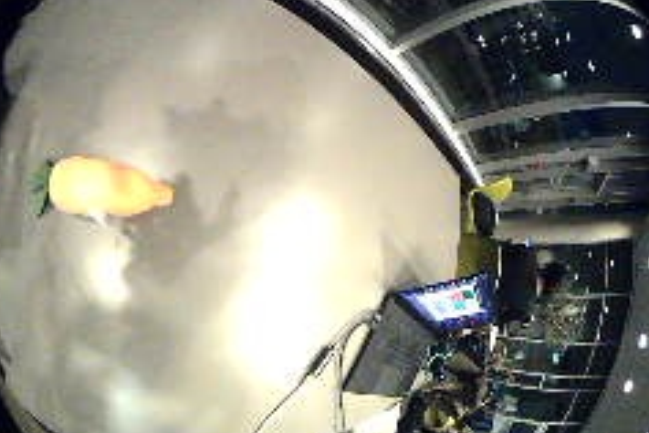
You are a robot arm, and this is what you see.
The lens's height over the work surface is 28.7 cm.
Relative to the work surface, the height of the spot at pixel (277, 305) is 0.0 cm.
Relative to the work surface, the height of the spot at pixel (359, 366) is 1.8 cm.
